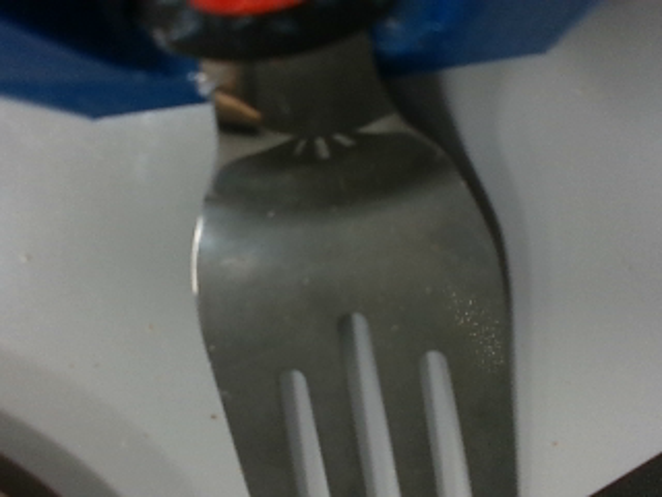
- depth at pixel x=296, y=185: 3.1 inches
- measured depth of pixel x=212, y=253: 3.3 inches
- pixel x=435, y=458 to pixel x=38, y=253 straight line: 2.6 inches
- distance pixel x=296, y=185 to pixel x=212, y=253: 0.6 inches
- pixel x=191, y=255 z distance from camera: 3.5 inches
